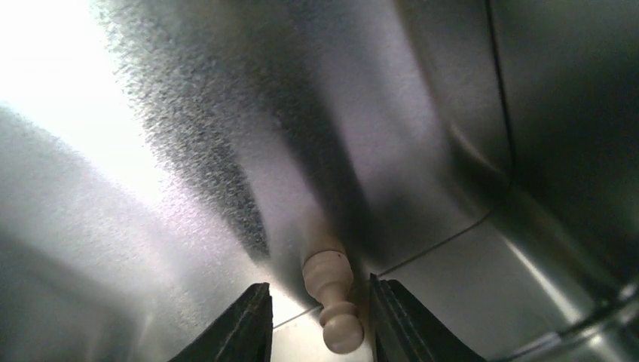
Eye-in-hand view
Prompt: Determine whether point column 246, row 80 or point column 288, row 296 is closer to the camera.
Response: point column 246, row 80

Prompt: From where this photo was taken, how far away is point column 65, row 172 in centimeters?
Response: 7.4

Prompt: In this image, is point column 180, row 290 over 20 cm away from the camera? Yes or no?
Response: no

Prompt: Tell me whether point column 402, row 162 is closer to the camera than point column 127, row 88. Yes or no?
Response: no

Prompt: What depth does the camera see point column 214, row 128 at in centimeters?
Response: 7.6

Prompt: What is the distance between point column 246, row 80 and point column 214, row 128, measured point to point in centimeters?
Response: 1.4

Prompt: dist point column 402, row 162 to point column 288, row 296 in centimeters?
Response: 6.5

